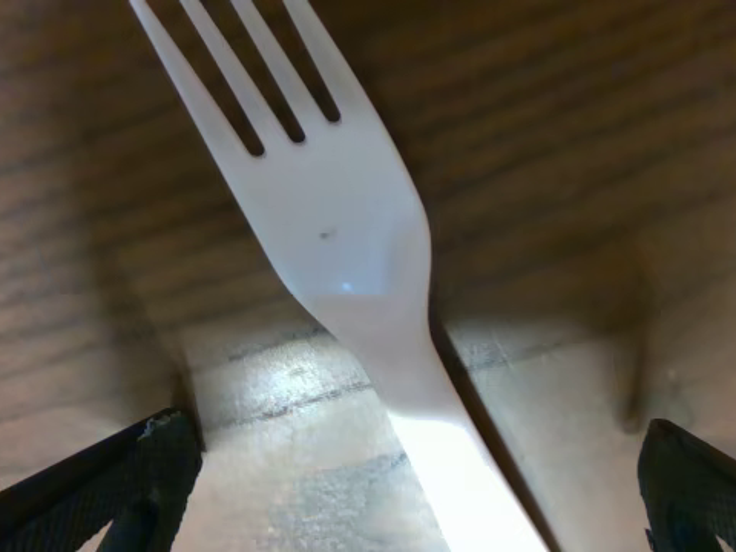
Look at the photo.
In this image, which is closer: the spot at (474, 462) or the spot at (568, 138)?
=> The spot at (568, 138) is closer to the camera.
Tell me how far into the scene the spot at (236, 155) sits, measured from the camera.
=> That's 7.8 cm.
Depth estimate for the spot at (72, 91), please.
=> Close to 7.5 cm.
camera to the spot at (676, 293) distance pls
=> It's roughly 8.4 cm from the lens.
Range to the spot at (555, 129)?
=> That's 7.4 cm.
